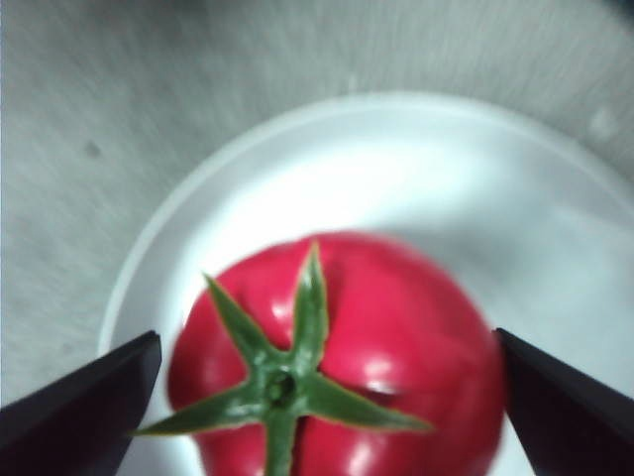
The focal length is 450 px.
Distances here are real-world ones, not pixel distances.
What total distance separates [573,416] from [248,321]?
0.216ft

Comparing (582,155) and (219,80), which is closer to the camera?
(582,155)

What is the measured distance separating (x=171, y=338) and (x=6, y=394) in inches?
2.83

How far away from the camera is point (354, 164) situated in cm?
15.8

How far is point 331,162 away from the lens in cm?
15.8

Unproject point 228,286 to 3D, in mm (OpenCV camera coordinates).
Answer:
(-21, 11, 99)

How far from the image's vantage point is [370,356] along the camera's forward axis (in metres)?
0.083

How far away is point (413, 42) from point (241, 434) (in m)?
0.145

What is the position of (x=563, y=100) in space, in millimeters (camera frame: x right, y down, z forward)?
(84, -48, 158)

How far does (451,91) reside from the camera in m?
0.162

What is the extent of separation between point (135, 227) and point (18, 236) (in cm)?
4.8

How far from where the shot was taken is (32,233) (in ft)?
0.573

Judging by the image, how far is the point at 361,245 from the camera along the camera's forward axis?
0.333ft

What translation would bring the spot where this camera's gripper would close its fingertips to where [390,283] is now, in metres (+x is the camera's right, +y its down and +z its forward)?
(0.013, -0.020, -0.031)

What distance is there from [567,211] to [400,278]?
0.275 feet

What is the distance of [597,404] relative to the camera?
0.269ft

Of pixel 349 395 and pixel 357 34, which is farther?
pixel 357 34

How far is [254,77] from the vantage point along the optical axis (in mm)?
172

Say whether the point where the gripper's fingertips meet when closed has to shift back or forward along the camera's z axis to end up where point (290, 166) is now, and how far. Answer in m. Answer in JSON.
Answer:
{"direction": "forward", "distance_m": 0.035}

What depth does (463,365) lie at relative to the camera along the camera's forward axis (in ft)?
0.287

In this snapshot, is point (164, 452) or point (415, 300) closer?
point (415, 300)

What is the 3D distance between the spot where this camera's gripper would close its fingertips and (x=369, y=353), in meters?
0.041

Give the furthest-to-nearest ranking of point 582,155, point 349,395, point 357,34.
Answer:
1. point 357,34
2. point 582,155
3. point 349,395

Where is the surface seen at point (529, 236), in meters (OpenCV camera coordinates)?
(0.068, 0.000, 0.150)

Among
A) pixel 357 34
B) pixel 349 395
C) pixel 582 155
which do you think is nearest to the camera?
pixel 349 395

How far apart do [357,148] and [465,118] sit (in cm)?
3.7

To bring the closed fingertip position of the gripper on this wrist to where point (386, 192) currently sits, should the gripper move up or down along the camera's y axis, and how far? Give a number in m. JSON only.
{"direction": "up", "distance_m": 0.045}
